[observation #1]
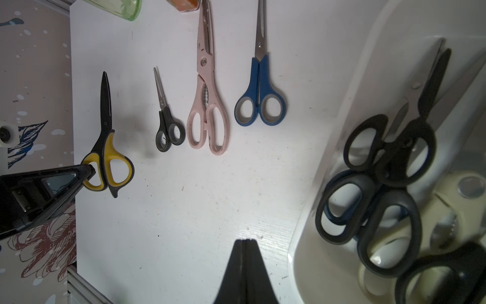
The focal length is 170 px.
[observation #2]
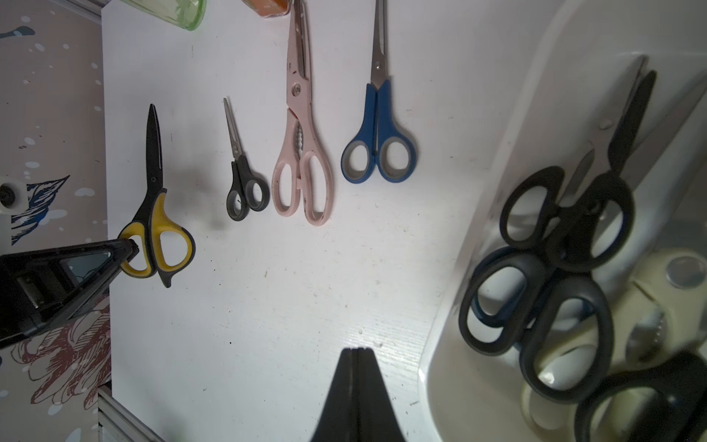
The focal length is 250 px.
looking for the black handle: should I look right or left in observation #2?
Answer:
Right
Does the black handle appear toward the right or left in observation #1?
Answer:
Right
